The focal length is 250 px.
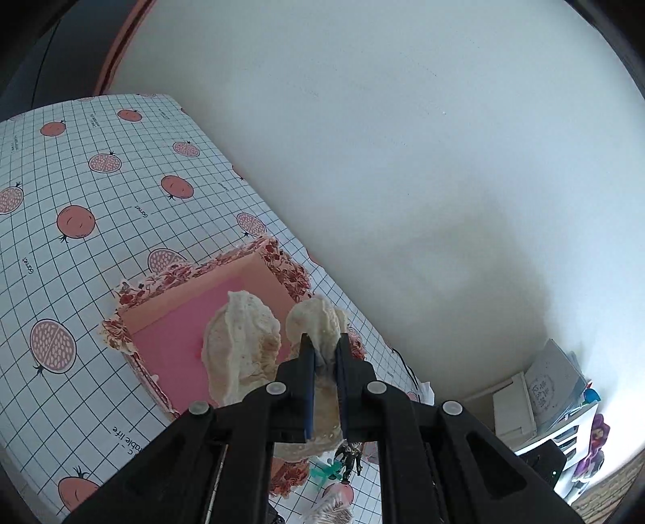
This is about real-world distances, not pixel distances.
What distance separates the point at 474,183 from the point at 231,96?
0.711 meters

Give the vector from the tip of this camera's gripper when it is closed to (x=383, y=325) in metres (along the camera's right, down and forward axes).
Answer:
(0.197, 0.108, 0.588)

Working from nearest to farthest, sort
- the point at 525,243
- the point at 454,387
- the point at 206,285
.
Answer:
1. the point at 206,285
2. the point at 525,243
3. the point at 454,387

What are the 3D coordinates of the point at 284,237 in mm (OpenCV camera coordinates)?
(-78, -94, 557)

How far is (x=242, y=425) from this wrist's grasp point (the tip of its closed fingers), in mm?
74

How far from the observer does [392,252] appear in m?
0.619

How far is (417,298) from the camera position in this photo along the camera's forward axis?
2.121 ft

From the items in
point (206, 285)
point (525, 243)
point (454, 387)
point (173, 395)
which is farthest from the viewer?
point (454, 387)

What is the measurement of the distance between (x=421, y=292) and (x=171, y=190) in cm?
64.6

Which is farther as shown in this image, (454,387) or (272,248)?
(454,387)

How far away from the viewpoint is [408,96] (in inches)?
17.00

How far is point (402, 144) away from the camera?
0.495 meters

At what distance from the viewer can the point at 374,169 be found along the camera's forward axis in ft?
1.791

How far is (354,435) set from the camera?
0.221ft

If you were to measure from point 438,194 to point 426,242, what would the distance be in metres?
0.127

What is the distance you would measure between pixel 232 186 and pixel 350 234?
32.1cm

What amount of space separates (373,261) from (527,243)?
1.437 ft

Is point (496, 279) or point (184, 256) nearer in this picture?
point (184, 256)

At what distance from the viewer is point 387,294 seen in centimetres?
67.4

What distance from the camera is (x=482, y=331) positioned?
2.002ft

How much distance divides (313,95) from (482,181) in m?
0.468

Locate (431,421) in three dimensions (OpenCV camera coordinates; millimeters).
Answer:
(36, 46, 64)

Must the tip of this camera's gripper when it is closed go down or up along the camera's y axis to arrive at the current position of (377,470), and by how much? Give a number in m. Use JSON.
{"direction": "down", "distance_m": 0.340}

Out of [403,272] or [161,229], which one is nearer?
[161,229]

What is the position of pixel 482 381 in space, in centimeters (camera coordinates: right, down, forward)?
(57.9, 36.5, 67.8)

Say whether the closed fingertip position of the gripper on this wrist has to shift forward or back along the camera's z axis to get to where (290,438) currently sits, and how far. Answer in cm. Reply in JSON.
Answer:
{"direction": "back", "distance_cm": 6.3}

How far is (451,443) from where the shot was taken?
0.050m
